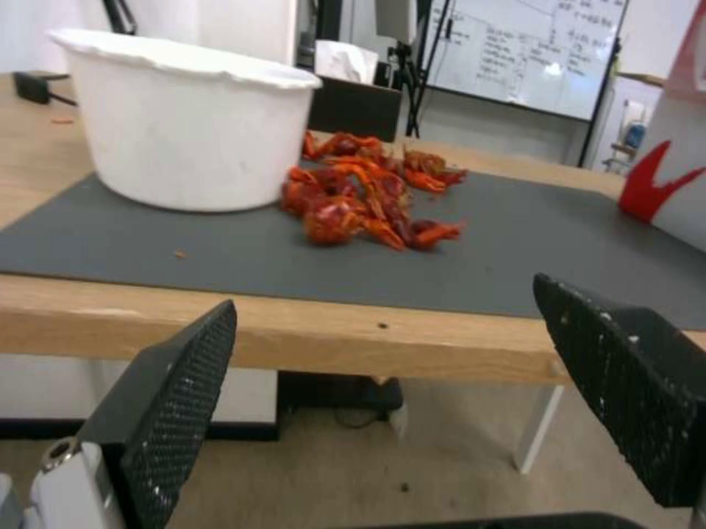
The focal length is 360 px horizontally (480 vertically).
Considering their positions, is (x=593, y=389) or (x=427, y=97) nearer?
(x=593, y=389)

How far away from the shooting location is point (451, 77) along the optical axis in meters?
2.552

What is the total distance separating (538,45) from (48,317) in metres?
3.080

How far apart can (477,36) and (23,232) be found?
109.16 inches

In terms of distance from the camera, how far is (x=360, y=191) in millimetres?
400

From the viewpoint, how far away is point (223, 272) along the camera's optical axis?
0.238m

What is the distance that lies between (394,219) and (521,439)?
3.623 ft

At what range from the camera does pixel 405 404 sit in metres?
1.329

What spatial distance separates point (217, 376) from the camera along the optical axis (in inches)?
3.97

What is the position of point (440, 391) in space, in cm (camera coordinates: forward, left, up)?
(141.6, -34.8, -37.1)

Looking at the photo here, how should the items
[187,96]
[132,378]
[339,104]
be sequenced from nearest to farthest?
1. [132,378]
2. [187,96]
3. [339,104]

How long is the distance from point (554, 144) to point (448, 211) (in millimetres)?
3307

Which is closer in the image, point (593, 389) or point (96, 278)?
point (593, 389)

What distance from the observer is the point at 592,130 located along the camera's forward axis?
2890 millimetres

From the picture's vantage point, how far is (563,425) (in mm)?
1389

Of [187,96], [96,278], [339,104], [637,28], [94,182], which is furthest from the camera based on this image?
[637,28]

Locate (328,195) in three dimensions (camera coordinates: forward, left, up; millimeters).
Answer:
(355, 25, 53)

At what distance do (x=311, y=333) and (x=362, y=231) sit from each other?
135 millimetres

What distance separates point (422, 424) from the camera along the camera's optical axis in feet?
4.186

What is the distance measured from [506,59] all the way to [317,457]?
2474mm

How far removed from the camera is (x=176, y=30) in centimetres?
71.3

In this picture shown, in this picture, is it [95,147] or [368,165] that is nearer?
[95,147]

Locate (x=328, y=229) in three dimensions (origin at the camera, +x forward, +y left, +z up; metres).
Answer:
(0.282, 0.020, 0.022)
